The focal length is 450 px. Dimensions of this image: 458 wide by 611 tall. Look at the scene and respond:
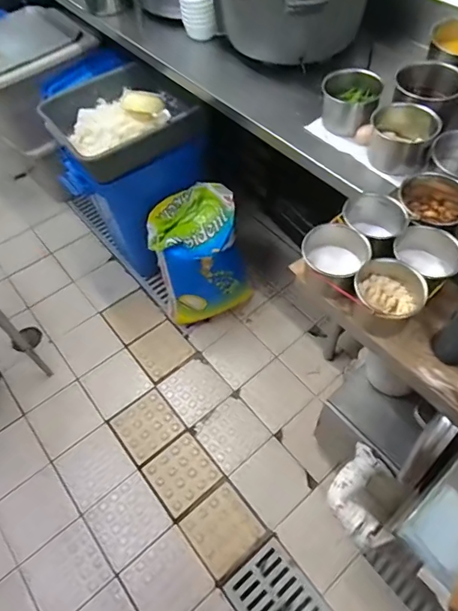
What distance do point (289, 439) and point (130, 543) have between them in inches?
22.62

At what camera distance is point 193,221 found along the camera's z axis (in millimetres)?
1474

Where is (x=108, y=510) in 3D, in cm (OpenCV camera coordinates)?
(-36.8, 62.8, 141.2)

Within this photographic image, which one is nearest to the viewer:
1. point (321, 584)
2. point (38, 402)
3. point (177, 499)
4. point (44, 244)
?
point (321, 584)

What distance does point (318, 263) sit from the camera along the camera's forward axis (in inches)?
31.68

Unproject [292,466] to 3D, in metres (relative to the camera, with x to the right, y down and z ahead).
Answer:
(0.205, 0.515, 1.454)

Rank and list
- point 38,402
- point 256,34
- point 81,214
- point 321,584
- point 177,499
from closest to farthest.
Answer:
point 256,34, point 321,584, point 177,499, point 38,402, point 81,214

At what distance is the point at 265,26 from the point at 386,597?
1528 millimetres

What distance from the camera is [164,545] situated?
4.480 feet

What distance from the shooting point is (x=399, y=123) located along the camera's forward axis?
0.923 meters

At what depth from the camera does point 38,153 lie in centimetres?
201.1

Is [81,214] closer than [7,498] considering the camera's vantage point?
No

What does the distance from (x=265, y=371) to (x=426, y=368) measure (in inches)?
35.83

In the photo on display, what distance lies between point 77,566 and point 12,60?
5.657ft

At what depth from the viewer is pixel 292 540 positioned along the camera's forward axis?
134.4 cm

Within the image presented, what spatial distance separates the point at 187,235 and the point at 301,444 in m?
0.785

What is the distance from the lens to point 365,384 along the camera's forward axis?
47.15 inches

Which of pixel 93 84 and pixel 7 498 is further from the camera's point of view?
pixel 93 84

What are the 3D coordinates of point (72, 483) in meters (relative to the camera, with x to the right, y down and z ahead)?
(-0.497, 0.566, 1.465)

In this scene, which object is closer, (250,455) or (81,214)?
(250,455)

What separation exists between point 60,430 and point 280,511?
0.781m

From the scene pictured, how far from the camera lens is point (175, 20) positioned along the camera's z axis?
1252 mm

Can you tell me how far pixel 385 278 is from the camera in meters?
0.798
